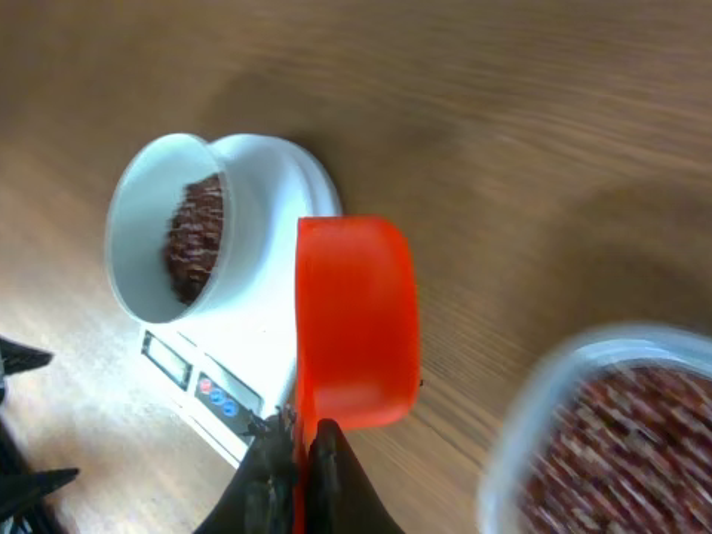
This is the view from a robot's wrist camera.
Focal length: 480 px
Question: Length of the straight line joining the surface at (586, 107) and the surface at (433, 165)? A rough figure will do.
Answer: Around 8 cm.

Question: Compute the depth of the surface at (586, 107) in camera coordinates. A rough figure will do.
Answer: Around 26 cm.

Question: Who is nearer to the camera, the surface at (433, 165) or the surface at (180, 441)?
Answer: The surface at (433, 165).

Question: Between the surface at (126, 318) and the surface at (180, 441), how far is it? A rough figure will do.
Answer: Around 13 cm.

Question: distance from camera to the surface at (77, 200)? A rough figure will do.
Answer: Around 50 cm.

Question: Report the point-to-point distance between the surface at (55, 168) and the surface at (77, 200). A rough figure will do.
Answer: Around 7 cm.

